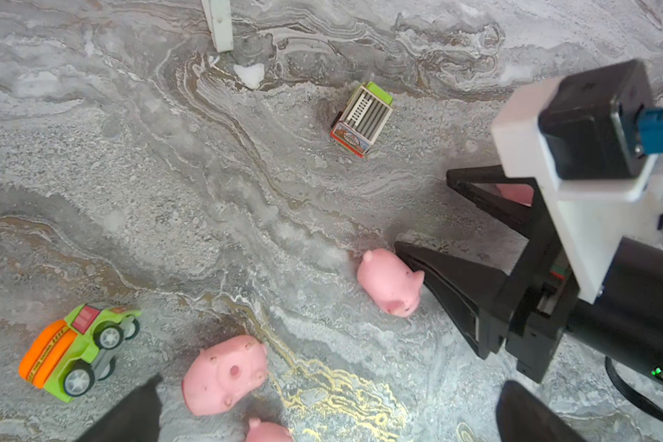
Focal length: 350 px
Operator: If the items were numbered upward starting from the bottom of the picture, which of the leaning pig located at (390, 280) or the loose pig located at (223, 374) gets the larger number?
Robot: The leaning pig.
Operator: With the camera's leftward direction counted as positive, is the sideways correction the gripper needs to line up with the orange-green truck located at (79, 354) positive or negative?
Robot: Positive.
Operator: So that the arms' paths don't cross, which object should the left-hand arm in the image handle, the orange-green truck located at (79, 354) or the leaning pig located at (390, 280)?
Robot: The orange-green truck.
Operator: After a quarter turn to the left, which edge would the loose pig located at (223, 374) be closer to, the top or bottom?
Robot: Bottom.
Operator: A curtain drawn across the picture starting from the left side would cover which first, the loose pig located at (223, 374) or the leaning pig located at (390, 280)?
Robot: The loose pig.
